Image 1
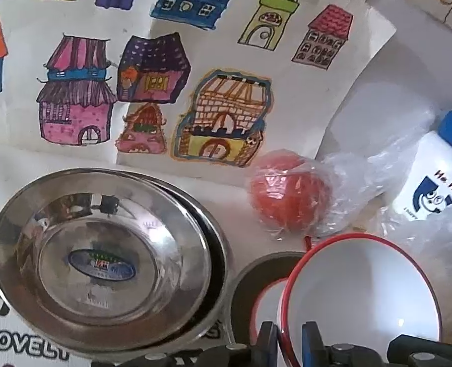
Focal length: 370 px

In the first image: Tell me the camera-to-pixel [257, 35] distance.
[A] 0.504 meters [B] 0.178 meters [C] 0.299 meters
C
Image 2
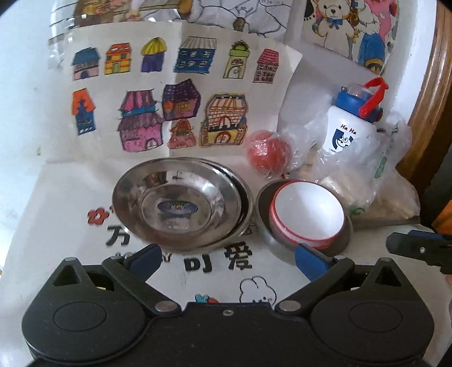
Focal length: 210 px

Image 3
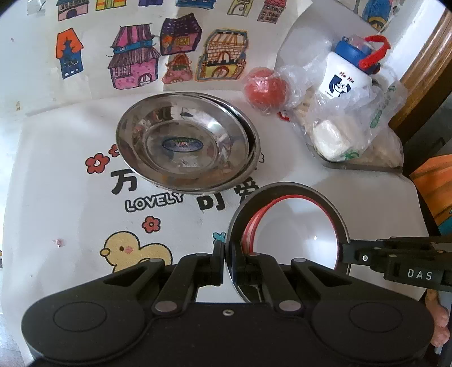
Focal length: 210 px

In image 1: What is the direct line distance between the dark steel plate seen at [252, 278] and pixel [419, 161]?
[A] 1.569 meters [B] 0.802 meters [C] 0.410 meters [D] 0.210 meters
D
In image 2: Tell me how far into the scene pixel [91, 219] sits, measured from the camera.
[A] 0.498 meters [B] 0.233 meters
B
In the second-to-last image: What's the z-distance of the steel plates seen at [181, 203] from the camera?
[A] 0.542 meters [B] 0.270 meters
B
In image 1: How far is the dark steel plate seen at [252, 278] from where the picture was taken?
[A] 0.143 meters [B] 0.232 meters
B
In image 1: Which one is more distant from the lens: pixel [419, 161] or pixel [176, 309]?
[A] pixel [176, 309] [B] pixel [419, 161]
B
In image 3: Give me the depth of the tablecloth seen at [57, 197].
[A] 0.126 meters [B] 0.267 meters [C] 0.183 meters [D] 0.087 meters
C
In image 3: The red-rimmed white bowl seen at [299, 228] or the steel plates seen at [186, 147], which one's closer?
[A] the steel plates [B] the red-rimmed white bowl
B
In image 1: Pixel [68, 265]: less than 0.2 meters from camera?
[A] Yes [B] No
B
